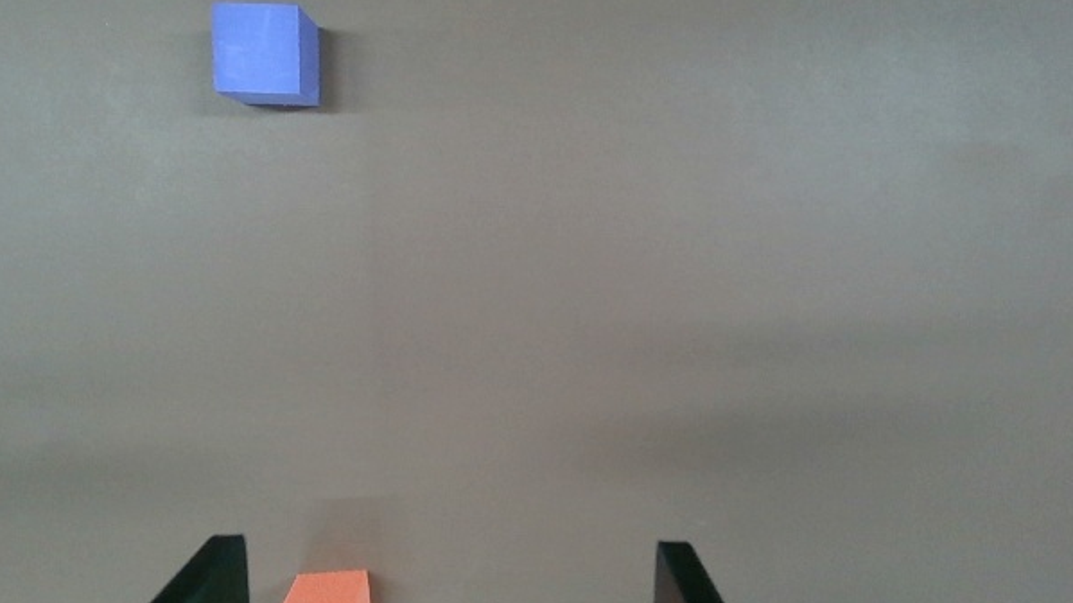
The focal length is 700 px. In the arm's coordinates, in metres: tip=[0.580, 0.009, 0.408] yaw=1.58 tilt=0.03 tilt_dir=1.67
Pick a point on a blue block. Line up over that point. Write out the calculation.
Blue block: pixel (266, 45)
Going straight down, the gripper lands at: (469, 317)
Error right in the picture ≈ -0.136 m
Error up in the picture ≈ 0.201 m
Picture right, in the arm's axes = (cos(yaw), sin(yaw)) = (cos(1.58), sin(1.58)) = (-0.009, 1.000)
Picture up, in the arm's axes = (-sin(yaw), cos(yaw)) = (-1.000, -0.009)
Move = error right · picture right + error up · picture up = -0.136 · (-0.009, 1.000) + 0.201 · (-1.000, -0.009) = (-0.200, -0.138) m
Goal = tip + move = (0.580, 0.009) + (-0.200, -0.138) = (0.380, -0.129) m
Distance to move = √((-0.200)² + (-0.138)²) = 0.243 m
Lined up before the move (within 0.02 m)? 0.243 ≥ 0.02, so no
